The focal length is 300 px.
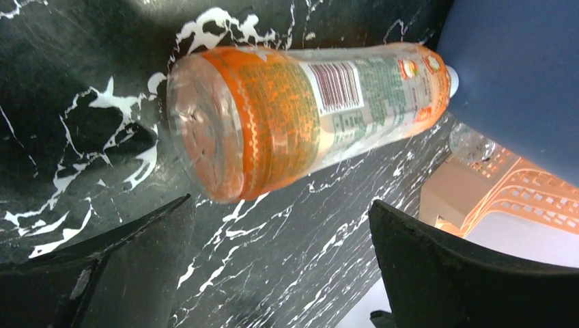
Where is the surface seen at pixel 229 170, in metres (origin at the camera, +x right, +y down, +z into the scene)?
(-0.020, 0.001, 0.109)

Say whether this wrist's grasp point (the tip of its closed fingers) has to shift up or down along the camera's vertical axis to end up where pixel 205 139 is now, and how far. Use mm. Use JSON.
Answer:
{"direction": "up", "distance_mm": 29}

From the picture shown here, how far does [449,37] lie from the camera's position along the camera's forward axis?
0.235 m

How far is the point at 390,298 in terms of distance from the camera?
0.388 feet

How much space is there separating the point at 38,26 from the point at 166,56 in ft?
0.143

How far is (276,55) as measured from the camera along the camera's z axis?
0.388 ft

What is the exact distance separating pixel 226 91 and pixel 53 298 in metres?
0.072

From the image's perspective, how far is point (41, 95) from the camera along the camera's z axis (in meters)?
0.108

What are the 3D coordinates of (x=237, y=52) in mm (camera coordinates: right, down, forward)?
(-18, -43, 110)

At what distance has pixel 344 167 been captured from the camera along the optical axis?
0.298 m

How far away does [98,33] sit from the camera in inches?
4.24

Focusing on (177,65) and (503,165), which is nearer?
(177,65)

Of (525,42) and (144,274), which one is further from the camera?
(525,42)

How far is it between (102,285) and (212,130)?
0.059 m

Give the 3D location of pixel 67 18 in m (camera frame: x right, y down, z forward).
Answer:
(-0.075, -0.051, 0.100)

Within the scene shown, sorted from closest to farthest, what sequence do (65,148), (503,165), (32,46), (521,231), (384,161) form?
(32,46) < (65,148) < (384,161) < (503,165) < (521,231)

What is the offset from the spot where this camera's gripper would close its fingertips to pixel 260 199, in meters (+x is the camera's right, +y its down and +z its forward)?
(-0.017, 0.007, 0.086)

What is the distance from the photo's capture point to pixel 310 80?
4.68 inches

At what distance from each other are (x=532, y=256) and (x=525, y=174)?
0.272 m

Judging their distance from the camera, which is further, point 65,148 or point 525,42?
point 525,42

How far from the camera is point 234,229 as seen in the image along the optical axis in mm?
237

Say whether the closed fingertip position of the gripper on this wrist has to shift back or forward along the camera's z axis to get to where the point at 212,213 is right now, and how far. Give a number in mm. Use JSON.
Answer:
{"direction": "forward", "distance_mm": 58}

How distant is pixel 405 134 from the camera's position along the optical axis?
18.4 cm

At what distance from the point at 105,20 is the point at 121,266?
0.087 m

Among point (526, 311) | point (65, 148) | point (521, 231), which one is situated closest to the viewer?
point (526, 311)

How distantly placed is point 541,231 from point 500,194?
0.187 meters

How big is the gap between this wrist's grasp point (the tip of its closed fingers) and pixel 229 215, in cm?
8.4
